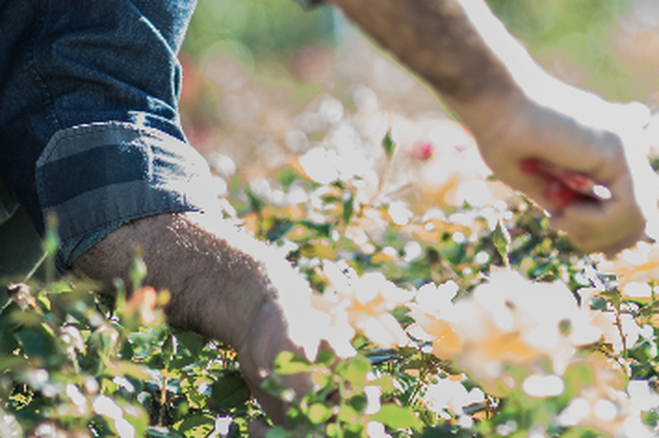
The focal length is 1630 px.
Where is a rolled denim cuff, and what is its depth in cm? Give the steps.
Pixel: (116, 180)
Edge pixels: (39, 195), (206, 164)
Size in pixels = √((206 − 39)² + (195 − 164)²) = 170 px
True size ≈ 12.4 cm
Distance = focal length × true size ÷ size in pixels = 1630 × 12.4 ÷ 170 = 118.9 cm
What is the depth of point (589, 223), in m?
0.994
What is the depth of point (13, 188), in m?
1.269
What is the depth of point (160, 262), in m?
1.148
